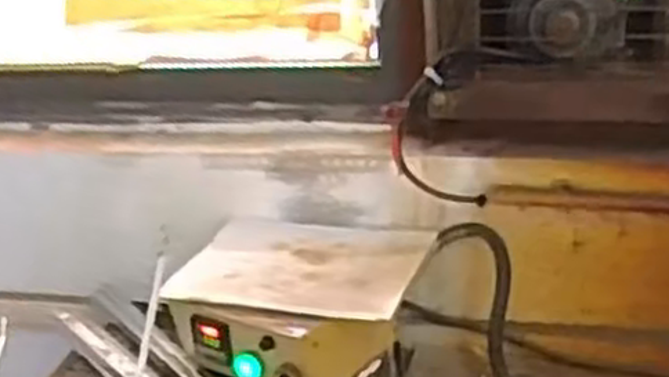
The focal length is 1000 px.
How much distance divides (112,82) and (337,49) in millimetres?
298

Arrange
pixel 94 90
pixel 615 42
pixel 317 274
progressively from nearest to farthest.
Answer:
pixel 317 274 → pixel 615 42 → pixel 94 90

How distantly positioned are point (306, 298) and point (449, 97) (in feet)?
0.884

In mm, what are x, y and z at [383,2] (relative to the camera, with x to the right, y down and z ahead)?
(56, -212, 1147)

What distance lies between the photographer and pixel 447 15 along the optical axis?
1048mm

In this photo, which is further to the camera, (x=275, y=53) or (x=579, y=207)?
(x=275, y=53)

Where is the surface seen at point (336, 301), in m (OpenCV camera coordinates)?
(0.002, 0.116, 1.013)

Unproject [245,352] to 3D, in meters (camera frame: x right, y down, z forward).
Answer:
(-0.092, 0.170, 1.022)

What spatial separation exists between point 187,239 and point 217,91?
0.626 ft

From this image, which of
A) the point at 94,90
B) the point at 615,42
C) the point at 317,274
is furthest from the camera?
the point at 94,90

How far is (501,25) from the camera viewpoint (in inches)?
46.66

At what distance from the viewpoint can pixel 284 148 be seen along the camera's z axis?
1181 mm

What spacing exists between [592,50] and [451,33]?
0.540 ft

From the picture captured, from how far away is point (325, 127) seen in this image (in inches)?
47.93

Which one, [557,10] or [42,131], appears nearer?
[557,10]

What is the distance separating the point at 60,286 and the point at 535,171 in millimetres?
654

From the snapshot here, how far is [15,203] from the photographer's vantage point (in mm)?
1322

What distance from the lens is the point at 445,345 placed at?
117.7cm

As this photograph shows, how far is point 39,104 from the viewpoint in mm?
1317

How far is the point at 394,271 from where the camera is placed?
1056mm

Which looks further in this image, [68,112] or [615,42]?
[68,112]

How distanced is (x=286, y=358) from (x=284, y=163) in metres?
0.266

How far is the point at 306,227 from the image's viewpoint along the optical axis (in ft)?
3.693
